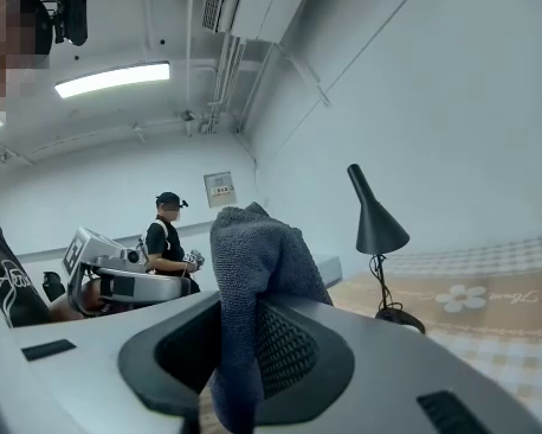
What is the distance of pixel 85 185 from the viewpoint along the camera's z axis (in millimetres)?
1903

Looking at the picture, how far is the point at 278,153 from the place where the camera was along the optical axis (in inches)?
93.39

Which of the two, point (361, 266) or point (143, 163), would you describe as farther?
point (143, 163)

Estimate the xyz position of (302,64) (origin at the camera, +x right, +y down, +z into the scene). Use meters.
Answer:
(0.388, -1.551, 1.506)

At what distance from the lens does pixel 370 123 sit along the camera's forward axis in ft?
3.811

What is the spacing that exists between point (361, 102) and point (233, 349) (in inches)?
62.45

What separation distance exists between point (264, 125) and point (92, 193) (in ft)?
9.632

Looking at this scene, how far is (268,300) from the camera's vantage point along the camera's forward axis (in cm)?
9.2

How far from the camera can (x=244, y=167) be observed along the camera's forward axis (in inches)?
120.04

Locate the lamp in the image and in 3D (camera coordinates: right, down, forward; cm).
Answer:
(376, 216), at (27.6, 0.2, 44.6)

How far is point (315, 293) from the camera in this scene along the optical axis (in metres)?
0.108

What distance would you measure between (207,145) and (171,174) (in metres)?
0.839

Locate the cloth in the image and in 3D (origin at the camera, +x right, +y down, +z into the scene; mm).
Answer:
[258, 263], at (-7, 26, 99)

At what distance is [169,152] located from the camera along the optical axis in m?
2.554

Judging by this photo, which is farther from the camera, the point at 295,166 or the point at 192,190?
the point at 192,190

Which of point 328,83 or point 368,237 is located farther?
point 328,83

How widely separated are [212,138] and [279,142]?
138.9cm

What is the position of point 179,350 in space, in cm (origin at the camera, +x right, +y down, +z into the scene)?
(-3.6, 5.8, 6.1)

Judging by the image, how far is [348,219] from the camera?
1.610 meters
